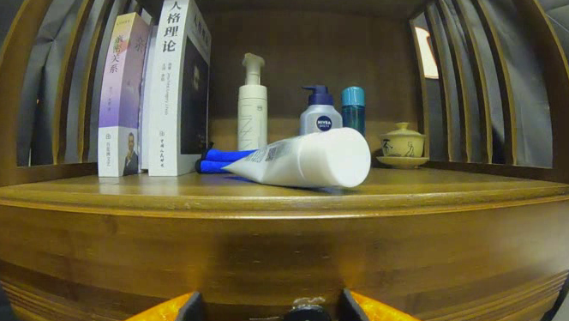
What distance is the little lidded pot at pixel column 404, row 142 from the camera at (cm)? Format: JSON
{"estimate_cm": 40.8}
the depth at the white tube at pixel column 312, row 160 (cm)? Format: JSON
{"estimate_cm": 16.1}
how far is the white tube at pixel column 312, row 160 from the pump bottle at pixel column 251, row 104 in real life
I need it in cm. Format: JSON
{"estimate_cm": 25.4}
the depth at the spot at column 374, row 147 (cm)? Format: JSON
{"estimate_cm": 50.4}
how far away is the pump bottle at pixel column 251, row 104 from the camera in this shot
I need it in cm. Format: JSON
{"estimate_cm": 38.9}
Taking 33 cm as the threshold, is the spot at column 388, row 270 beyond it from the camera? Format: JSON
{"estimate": false}
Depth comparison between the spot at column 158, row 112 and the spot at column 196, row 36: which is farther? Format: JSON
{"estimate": "spot at column 196, row 36"}
